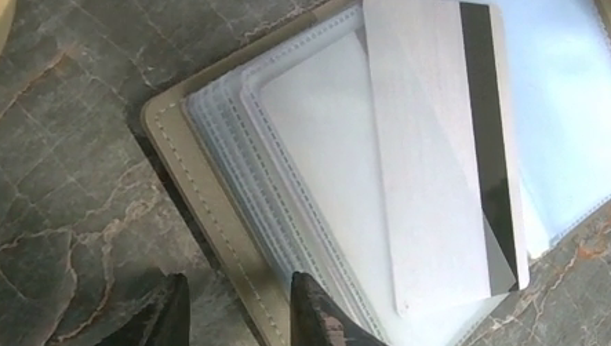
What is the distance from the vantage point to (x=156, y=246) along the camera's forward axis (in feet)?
0.48

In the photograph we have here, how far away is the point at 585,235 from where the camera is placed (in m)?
0.22

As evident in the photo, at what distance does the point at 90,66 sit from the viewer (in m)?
0.14

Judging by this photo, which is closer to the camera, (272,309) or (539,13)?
(272,309)

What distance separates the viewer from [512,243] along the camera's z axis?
0.18 meters

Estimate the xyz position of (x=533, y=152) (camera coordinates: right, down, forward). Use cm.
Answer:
(7.1, -0.6, 19.8)

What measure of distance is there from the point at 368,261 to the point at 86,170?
0.247 feet

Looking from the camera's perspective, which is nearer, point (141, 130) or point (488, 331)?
point (141, 130)

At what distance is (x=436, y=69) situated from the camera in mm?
172

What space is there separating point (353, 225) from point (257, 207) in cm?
2.6

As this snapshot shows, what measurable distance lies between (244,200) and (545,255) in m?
0.11

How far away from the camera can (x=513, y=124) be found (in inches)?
7.36

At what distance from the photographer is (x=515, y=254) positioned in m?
0.18

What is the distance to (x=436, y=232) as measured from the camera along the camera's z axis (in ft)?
0.55

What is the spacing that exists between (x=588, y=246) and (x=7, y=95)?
7.63 inches

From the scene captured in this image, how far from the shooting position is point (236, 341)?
0.15 meters

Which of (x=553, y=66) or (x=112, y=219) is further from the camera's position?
(x=553, y=66)

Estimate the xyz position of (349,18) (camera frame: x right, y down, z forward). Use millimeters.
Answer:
(11, -40, 160)

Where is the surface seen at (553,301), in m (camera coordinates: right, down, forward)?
(0.084, 0.044, 0.210)

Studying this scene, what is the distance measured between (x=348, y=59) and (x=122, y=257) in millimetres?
77
